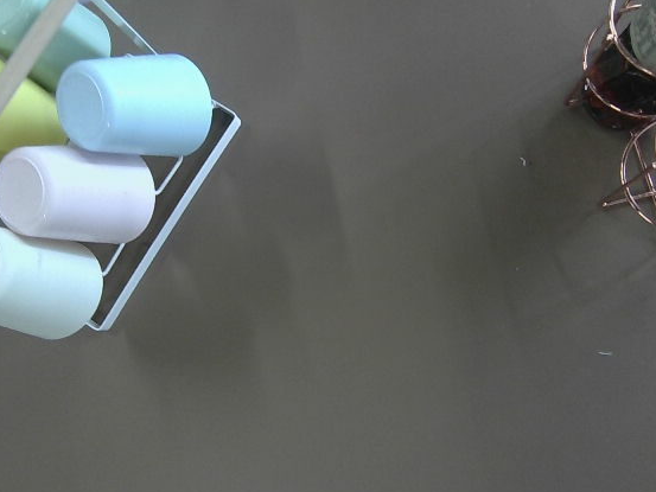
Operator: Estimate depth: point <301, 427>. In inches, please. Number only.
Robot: 17.8
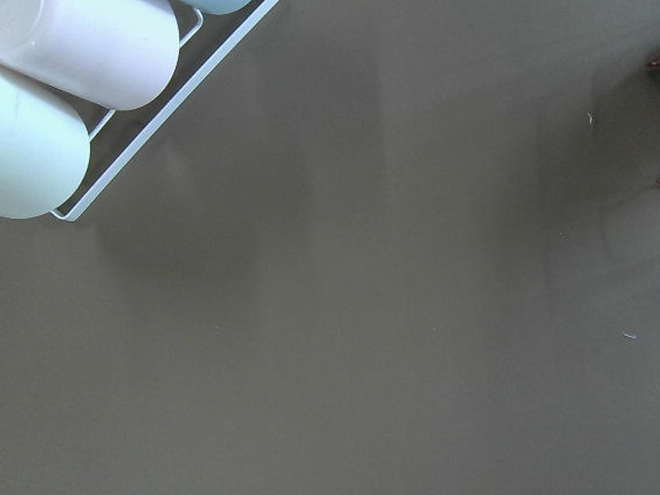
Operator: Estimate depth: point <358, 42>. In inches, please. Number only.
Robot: 16.1
